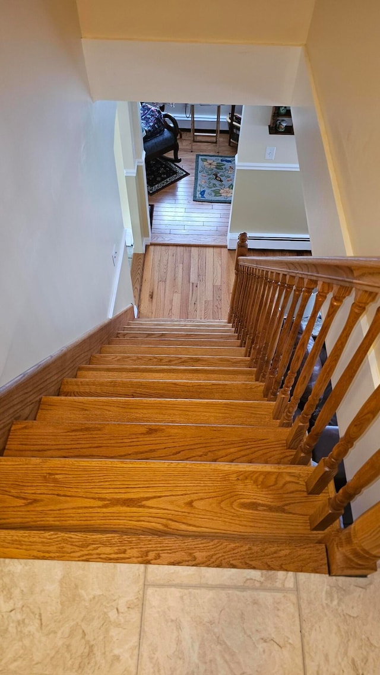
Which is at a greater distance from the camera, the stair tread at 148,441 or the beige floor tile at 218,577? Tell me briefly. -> the stair tread
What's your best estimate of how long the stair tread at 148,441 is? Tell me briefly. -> 0.84 m, roughly.
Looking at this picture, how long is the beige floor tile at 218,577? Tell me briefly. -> 0.32 m end to end.
